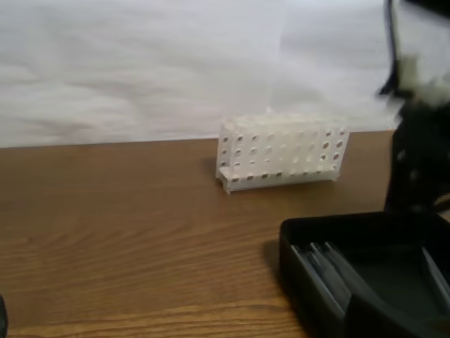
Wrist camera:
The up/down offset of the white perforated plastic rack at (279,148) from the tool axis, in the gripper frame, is 9 centimetres down.
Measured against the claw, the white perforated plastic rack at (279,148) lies right.
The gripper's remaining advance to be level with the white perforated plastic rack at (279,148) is 38 centimetres.
